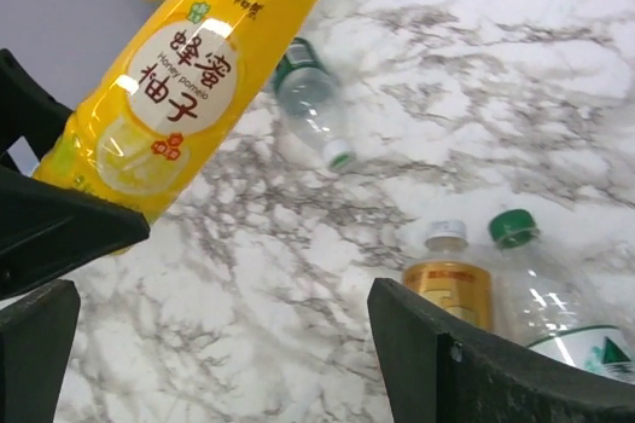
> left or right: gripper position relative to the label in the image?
right
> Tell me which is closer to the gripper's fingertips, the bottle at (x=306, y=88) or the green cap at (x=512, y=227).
green cap
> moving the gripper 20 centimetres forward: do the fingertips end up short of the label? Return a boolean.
False
